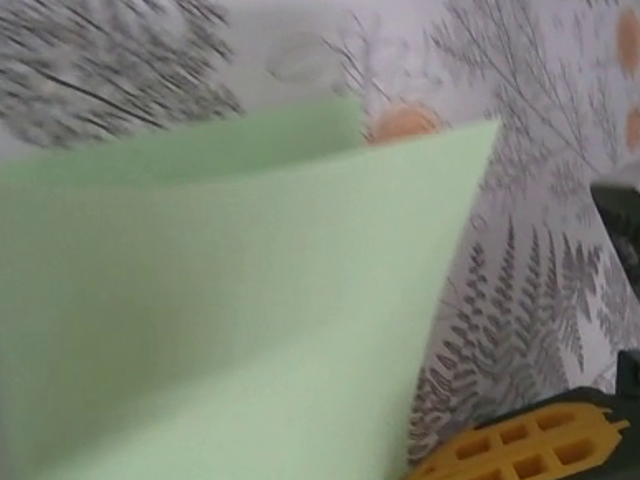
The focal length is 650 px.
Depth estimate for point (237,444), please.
Around 13.4 cm.

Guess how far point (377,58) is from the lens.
16.5 cm or so.

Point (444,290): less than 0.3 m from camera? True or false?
true

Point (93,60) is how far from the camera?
It's roughly 11.1 cm from the lens.

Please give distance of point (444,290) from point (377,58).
roughly 6.8 cm

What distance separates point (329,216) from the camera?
Roughly 15.1 cm.

